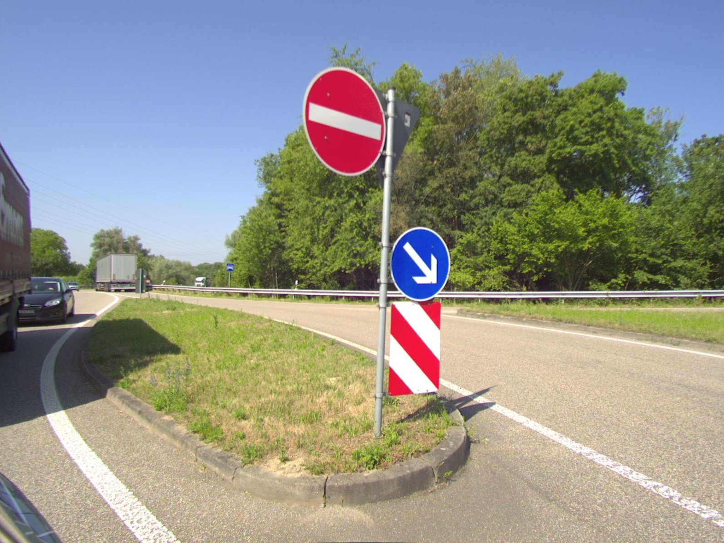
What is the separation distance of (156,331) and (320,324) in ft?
14.3

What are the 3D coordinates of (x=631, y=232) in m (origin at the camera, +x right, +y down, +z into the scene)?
(15.63, -2.21, 26.00)

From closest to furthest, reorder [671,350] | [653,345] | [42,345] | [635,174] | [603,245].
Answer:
[671,350], [653,345], [42,345], [603,245], [635,174]

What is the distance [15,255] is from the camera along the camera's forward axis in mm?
8972

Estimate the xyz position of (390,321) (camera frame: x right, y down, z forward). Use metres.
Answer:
(0.90, 1.52, 14.20)

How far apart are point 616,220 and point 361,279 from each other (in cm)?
1853

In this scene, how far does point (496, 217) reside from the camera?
31.7 meters

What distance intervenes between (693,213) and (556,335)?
94.5ft

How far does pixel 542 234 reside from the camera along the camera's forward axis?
1133 inches

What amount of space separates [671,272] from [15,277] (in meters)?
30.4

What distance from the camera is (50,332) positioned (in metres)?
12.4

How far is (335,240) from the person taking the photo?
31.6 m

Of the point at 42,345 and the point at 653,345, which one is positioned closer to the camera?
the point at 653,345

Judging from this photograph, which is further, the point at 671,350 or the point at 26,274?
the point at 26,274

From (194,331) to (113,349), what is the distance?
7.48ft

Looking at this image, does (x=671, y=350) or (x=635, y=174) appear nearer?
(x=671, y=350)

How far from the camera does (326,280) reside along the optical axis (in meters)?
38.9

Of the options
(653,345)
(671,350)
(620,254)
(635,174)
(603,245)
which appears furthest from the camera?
(635,174)

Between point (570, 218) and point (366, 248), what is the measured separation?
42.0ft

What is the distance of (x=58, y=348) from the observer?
9.52m

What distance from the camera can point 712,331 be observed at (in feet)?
30.3

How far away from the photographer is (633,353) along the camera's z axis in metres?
8.04

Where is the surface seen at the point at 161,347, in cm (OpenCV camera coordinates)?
(-376, 139, 853)
